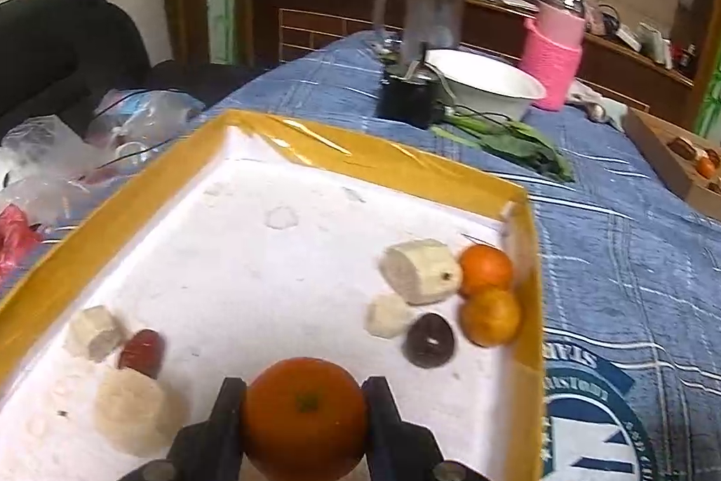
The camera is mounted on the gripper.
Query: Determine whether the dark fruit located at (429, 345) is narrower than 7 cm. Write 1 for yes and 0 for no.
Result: 1
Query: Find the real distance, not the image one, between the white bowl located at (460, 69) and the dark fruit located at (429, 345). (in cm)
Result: 40.3
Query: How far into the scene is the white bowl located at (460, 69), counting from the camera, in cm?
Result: 45.3
